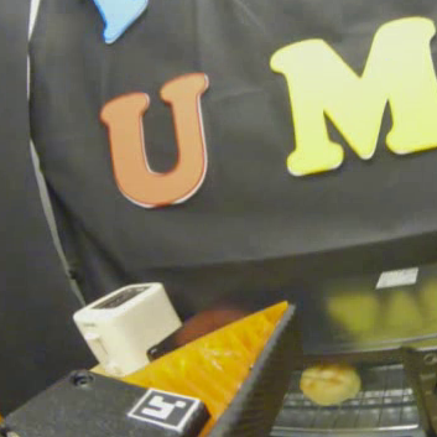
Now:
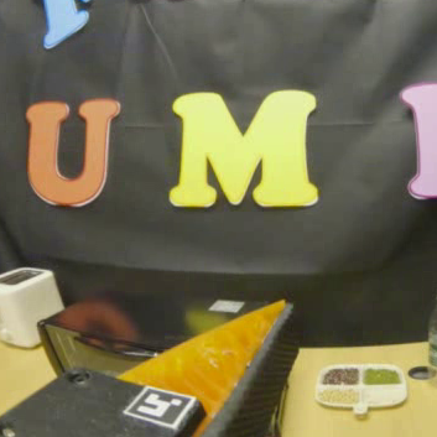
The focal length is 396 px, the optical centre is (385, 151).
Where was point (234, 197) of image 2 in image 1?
[365, 150]
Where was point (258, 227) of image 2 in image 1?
[399, 179]
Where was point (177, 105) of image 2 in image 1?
[275, 62]
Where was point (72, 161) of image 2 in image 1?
[164, 153]
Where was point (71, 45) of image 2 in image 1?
[135, 32]
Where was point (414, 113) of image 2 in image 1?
out of view
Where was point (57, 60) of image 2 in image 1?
[123, 51]
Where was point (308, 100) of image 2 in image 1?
[426, 26]
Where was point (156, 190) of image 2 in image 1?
[270, 161]
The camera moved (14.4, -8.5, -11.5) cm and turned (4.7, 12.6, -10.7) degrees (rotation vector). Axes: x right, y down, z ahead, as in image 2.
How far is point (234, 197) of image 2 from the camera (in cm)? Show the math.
Same point in image 1: (365, 150)
Lens distortion: too large to triangulate
Depth by eye ≈ 86.6 cm
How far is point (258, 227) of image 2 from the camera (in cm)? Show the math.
Same point in image 1: (399, 179)
Lens distortion: too large to triangulate
Depth by eye ≈ 85.9 cm
